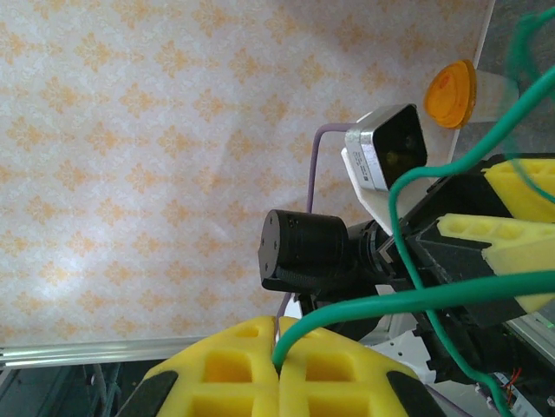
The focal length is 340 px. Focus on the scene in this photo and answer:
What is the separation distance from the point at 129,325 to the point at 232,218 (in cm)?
35.0

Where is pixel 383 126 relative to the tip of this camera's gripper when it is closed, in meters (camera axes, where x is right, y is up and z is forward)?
(0.059, 0.081, 0.101)

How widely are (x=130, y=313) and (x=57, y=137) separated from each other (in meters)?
0.397

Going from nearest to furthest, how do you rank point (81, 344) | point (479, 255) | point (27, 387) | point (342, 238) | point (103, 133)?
1. point (479, 255)
2. point (342, 238)
3. point (103, 133)
4. point (81, 344)
5. point (27, 387)

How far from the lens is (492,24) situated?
21.94 inches

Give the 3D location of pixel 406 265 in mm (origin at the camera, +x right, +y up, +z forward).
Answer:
(75, -36, 201)

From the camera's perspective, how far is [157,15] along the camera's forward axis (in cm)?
54.5

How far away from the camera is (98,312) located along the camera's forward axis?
2.422ft

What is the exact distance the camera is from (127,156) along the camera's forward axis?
62.2 centimetres

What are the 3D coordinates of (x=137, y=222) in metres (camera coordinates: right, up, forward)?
(-0.286, -0.034, 0.674)

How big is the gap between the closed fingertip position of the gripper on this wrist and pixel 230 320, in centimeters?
76.0

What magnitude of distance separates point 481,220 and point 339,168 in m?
0.544

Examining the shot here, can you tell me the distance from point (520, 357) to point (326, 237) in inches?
16.91

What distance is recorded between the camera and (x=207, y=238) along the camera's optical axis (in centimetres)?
71.3

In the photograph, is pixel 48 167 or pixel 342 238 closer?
pixel 342 238

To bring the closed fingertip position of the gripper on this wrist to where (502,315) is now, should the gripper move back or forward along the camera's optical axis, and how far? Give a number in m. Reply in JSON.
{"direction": "forward", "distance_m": 0.068}

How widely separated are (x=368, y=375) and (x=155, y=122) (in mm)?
623

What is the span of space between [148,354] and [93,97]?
56.1 cm

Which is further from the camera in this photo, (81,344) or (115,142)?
(81,344)

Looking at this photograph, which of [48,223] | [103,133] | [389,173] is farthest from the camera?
[48,223]

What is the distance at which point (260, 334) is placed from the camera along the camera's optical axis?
0.265 ft

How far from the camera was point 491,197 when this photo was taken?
205 millimetres

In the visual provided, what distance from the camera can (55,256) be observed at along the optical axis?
0.673 m

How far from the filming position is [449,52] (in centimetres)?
64.9

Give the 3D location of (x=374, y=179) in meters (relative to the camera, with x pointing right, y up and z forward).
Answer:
(0.058, 0.016, 0.210)

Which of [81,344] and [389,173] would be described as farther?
[81,344]

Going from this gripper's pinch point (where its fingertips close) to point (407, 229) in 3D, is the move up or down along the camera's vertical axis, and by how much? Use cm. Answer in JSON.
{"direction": "up", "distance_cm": 2.1}
